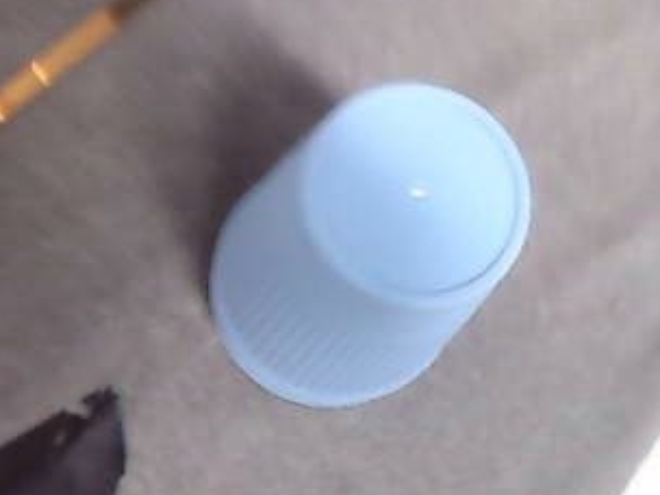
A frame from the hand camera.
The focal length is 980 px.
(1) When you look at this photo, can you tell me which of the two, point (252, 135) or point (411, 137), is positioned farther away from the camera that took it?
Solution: point (252, 135)
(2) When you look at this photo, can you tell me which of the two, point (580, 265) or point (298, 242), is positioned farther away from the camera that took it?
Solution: point (580, 265)
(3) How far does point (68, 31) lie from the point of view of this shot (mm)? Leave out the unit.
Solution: 367
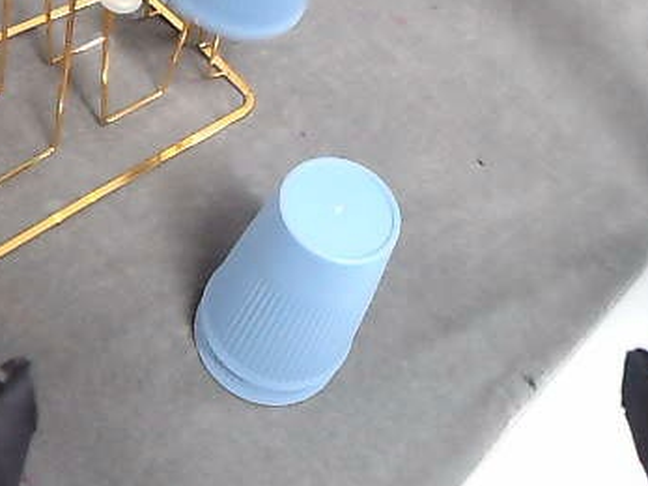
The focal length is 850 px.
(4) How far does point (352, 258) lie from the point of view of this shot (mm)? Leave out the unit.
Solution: 358
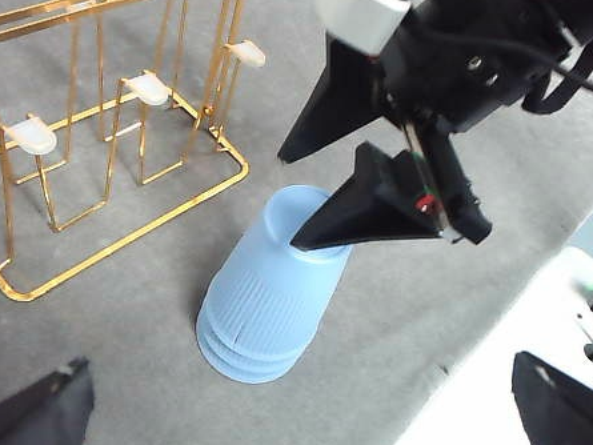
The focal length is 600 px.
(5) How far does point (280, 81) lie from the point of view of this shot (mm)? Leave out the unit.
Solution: 652
